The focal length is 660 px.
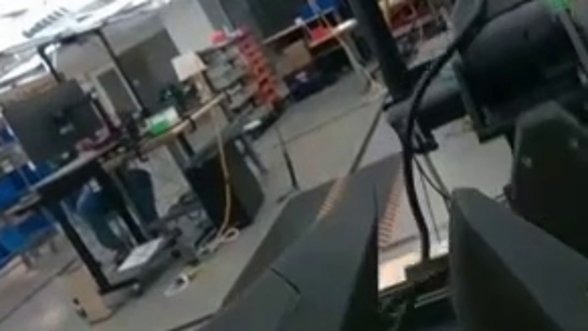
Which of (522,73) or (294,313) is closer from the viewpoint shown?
(294,313)

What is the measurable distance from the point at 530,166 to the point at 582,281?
267 millimetres

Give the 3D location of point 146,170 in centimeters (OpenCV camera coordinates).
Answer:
(-96.6, 2.2, 447.5)

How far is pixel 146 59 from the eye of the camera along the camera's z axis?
479.1 centimetres

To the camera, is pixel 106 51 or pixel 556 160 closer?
pixel 556 160

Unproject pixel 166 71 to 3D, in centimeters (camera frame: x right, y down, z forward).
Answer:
(-92.0, -69.7, 484.9)

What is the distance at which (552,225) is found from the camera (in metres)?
0.321

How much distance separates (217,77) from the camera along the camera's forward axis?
4928 mm

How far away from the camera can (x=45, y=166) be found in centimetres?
426.4

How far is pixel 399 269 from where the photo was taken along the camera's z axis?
0.872m

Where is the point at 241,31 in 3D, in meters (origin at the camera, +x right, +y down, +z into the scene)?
(-0.390, -1.026, 4.951)

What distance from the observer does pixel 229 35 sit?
4912mm

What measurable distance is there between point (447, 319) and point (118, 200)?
3.918m

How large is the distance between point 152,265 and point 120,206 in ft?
1.435

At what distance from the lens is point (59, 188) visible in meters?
4.207

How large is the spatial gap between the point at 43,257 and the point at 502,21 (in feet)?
16.761

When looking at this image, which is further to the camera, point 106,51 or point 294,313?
point 106,51

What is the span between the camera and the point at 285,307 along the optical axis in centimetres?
6.8

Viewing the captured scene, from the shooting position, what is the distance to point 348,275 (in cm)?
7.4

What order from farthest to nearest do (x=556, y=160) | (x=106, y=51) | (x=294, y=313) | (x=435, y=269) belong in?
(x=106, y=51) → (x=435, y=269) → (x=556, y=160) → (x=294, y=313)

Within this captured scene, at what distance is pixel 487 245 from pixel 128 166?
176.59 inches

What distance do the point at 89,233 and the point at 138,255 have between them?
33.7 centimetres

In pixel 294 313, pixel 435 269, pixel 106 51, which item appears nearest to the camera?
pixel 294 313
